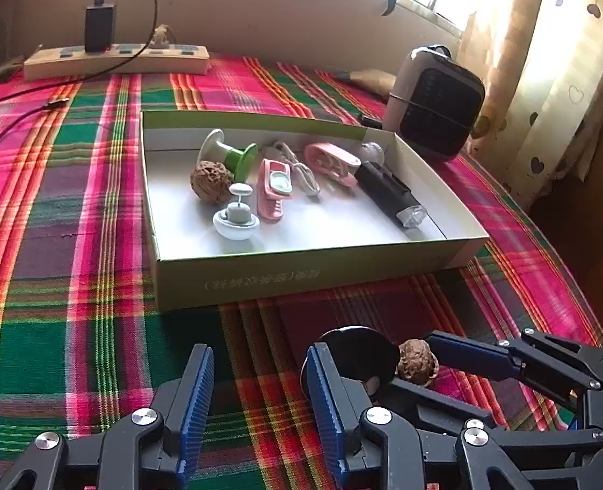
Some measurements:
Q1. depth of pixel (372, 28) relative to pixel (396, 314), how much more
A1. approx. 360 mm

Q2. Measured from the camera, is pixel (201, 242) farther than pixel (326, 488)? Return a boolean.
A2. true

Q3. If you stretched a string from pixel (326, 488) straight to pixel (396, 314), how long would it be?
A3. approx. 112 mm

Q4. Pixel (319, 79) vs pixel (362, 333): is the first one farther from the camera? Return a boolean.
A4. true

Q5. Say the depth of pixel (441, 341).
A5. approx. 166 mm

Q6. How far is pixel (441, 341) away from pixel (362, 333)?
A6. approx. 63 mm

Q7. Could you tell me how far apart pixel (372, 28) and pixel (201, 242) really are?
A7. approx. 610 mm

